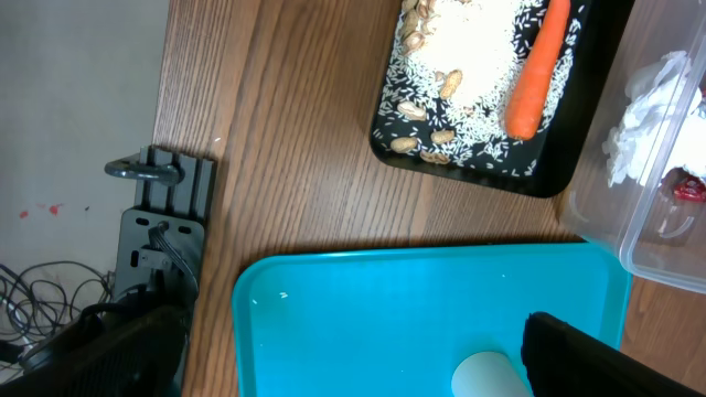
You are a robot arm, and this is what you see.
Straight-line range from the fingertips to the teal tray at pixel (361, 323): 12 in.
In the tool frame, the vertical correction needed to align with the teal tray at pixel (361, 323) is 8 in down.
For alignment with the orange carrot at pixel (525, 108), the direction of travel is right.
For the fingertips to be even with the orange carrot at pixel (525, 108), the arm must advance 10 in.
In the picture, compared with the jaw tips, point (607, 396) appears lower.
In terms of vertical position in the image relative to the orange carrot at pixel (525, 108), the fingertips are further down.
